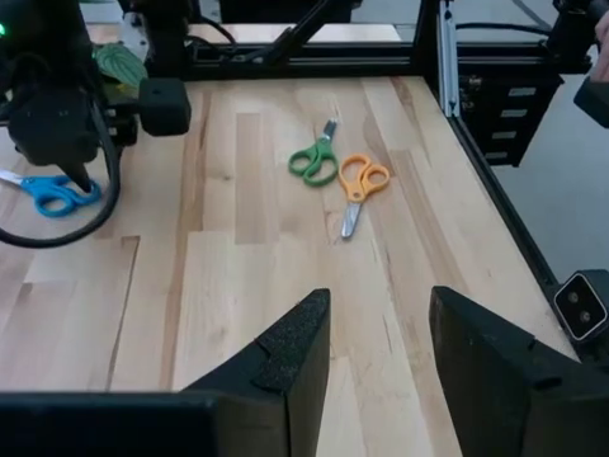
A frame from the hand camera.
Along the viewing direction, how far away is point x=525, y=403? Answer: 6 centimetres
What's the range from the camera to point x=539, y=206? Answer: 157 centimetres
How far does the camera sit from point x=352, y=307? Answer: 35 centimetres
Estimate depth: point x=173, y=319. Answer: 34 centimetres
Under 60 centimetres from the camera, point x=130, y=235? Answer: Yes
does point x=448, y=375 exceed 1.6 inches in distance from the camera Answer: Yes
